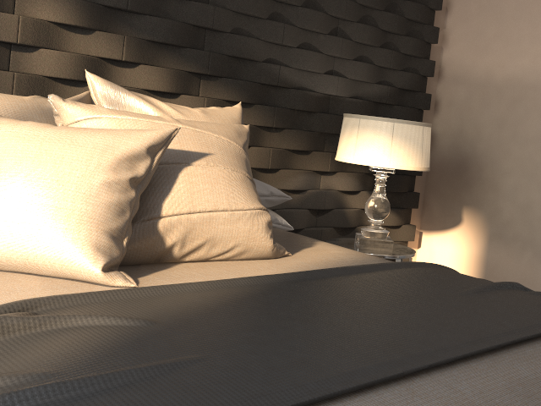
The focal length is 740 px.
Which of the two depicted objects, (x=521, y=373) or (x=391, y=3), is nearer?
(x=521, y=373)

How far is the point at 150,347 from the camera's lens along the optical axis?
1.36 m

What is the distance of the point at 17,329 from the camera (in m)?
1.40

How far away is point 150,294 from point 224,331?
27 cm

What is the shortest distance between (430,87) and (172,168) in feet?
8.93

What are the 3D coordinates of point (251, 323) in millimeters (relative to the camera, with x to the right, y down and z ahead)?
(-35, 241, 1538)

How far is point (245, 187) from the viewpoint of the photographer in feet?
7.33

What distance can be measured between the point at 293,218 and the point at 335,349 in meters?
2.35

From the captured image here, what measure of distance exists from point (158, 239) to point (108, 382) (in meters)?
0.86

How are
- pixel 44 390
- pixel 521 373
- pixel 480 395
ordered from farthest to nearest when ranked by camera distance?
pixel 521 373
pixel 480 395
pixel 44 390

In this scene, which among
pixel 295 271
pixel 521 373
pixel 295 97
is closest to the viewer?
pixel 521 373

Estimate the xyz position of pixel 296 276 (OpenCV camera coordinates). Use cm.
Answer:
(7, 19, 196)

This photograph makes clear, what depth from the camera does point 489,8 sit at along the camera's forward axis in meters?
4.20

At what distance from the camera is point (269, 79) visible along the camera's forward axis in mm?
3539

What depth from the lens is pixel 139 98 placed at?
99.4 inches

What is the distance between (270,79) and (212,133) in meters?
1.30

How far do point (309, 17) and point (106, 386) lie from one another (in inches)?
108

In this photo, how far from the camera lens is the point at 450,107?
4429mm

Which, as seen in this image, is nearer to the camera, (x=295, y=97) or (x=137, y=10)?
(x=137, y=10)

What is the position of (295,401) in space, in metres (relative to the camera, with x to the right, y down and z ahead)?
(0.04, 0.31, 1.20)

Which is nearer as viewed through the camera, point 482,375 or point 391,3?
point 482,375

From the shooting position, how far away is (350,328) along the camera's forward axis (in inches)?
61.5

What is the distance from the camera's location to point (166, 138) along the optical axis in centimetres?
202
